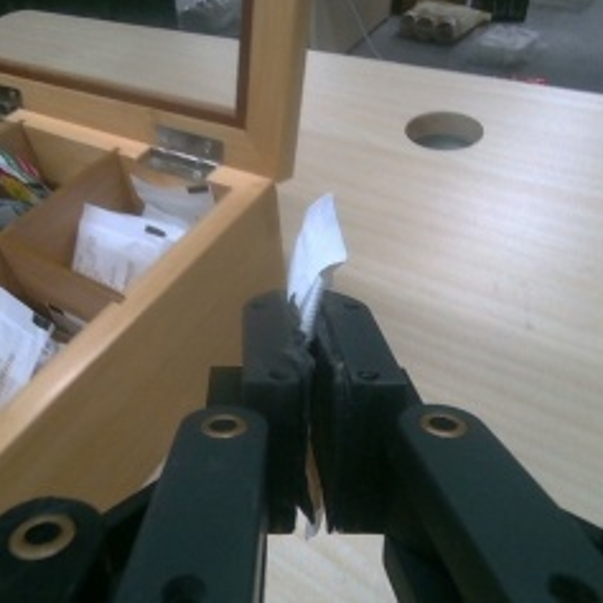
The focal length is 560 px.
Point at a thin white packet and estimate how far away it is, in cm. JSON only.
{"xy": [8, 349], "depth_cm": 20.0}
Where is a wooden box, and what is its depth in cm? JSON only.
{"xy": [113, 87], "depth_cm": 26.2}
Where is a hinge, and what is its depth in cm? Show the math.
Location: (187, 153)
Edge pixels: (179, 174), (190, 132)
Size in the image = sqrt((190 - 179)^2 + (174 - 132)^2) = 43 px
Actual size ≈ 1.9 cm
Depth = focal length * actual size / size in the image = 560 * 1.9 / 43 = 24.7 cm
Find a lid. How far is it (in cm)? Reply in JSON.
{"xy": [194, 52], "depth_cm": 25.3}
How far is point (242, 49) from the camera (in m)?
0.21
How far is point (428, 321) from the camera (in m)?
0.26
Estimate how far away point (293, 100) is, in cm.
21.2
